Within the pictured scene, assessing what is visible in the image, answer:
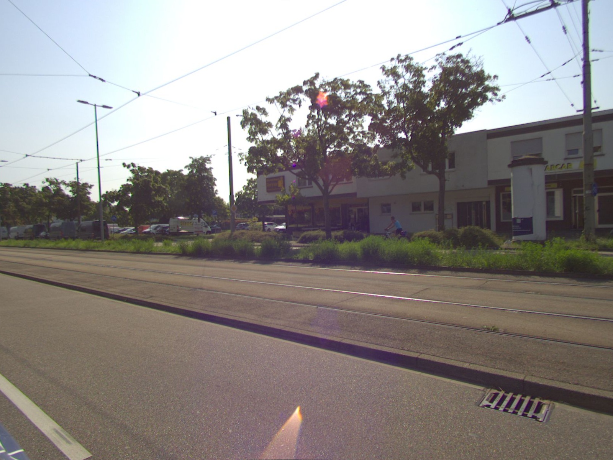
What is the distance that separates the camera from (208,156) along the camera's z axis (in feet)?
150

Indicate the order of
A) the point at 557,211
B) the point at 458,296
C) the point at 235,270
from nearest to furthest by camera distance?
the point at 458,296 → the point at 235,270 → the point at 557,211

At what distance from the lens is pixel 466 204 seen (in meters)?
29.3

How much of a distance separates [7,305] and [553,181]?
28.9 m

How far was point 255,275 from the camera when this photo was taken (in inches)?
436

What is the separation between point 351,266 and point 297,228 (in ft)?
71.2

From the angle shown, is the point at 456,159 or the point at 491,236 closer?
the point at 491,236

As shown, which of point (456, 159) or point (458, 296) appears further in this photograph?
point (456, 159)

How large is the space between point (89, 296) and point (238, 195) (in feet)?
191

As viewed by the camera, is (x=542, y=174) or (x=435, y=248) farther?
(x=542, y=174)

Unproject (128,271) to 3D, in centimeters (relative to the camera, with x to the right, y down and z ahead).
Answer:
(-631, 144, 1329)

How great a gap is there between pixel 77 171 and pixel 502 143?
177ft

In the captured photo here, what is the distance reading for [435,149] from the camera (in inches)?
837

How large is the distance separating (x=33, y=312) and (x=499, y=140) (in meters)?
26.7

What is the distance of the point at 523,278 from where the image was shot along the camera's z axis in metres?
9.09

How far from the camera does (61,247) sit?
29.1m

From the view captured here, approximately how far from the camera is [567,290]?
7564mm

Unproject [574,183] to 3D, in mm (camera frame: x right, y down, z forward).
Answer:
(16886, -2858, 25010)

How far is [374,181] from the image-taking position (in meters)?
31.2

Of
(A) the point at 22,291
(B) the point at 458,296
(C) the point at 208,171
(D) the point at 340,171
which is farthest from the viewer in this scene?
(C) the point at 208,171

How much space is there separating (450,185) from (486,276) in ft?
63.6

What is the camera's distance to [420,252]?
11.2 metres

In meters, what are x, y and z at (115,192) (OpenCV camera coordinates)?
(-23.48, -4.44, 45.78)
